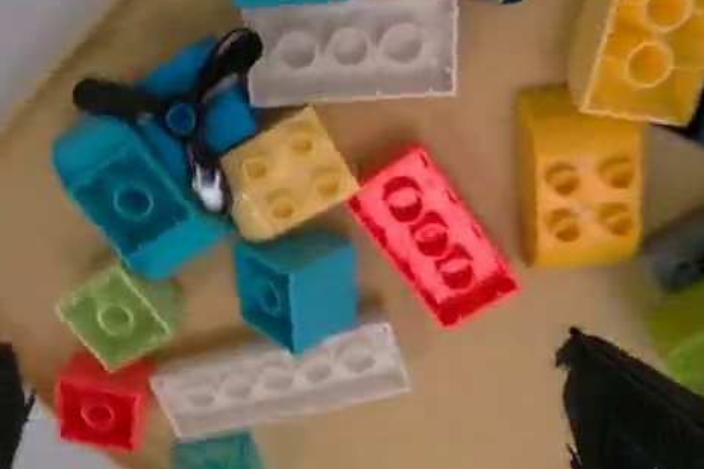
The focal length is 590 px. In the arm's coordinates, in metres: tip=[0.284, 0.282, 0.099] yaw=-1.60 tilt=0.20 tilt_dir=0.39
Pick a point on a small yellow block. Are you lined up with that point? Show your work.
Small yellow block: pixel (287, 175)
Going straight down, the gripper lands at: (319, 178)
Error right in the image: about -0.010 m
Error up in the image: about 0.001 m
Image right, in the arm's axes = (cos(yaw), sin(yaw)) = (cos(-1.60), sin(-1.60)) = (-0.029, -1.000)
Image up, in the arm's axes = (-sin(yaw), cos(yaw)) = (1.000, -0.029)
Move = error right * image right + error up * image up = -0.010 * (-0.029, -1.000) + 0.001 * (1.000, -0.029) = (0.001, 0.010) m
Goal = tip + move = (0.284, 0.282) + (0.001, 0.010) = (0.285, 0.292) m
Length of the move = sqrt(0.001^2 + 0.010^2) = 0.010 m
Lined up (within 0.02 m)? 0.010 < 0.02, so yes
